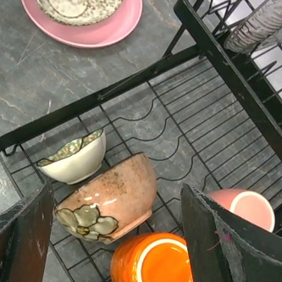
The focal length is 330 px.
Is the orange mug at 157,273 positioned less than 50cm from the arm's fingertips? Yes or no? yes
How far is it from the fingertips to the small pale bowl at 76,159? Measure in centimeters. 24.8cm, roughly.
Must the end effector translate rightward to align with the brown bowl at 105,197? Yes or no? no
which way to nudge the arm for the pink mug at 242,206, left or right Right!
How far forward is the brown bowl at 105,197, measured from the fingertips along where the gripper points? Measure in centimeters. Roughly 9.8cm ahead of the tips.
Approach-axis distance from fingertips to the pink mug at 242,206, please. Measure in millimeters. Roughly 112mm.
